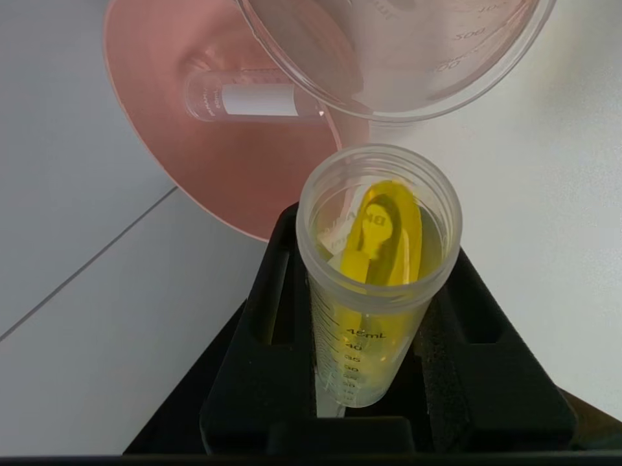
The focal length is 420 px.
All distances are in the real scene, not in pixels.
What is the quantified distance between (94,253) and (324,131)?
0.24 metres

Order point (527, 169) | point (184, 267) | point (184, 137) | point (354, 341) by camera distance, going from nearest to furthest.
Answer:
point (354, 341)
point (527, 169)
point (184, 137)
point (184, 267)

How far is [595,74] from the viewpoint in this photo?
0.560 ft

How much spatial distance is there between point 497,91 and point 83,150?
284mm

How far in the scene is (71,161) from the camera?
311 mm

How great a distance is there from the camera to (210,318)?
682mm

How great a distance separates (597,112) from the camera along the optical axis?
0.591ft

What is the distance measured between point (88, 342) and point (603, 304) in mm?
445

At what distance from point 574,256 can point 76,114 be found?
1.109 feet

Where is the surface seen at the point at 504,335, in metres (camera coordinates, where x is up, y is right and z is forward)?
(-0.019, 0.036, 0.077)

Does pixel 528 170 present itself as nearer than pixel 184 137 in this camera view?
Yes

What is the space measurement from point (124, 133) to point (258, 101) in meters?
0.18

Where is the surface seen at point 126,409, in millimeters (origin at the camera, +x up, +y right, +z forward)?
(-233, -243, 558)

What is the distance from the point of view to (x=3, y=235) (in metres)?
0.29

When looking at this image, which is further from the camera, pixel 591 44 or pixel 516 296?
pixel 516 296

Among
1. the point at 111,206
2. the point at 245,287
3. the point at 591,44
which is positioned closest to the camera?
the point at 591,44

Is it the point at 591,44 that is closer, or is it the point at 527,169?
the point at 591,44

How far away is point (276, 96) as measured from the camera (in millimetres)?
209

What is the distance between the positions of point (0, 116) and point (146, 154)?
0.13 metres

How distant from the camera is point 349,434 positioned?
61mm

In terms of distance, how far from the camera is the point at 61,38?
261 mm

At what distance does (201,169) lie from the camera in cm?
27.7

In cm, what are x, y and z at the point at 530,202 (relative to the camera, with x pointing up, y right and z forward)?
(1.7, 12.4, 23.1)
